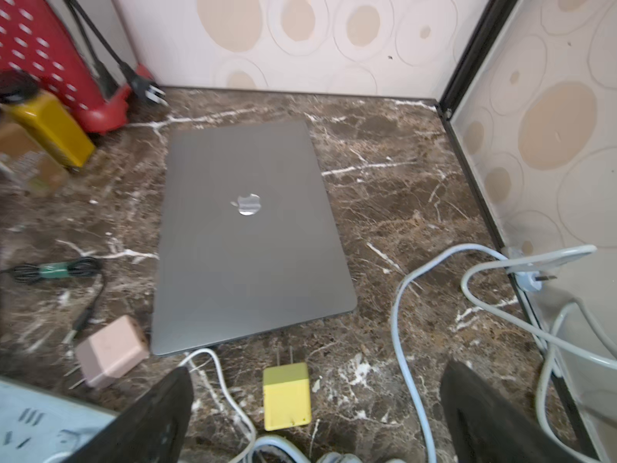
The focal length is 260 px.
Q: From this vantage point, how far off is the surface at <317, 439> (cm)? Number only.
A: 23.9
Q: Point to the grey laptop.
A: <246, 240>
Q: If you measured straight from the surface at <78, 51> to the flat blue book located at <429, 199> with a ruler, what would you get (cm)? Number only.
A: Not visible.
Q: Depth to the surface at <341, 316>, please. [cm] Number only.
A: 29.3
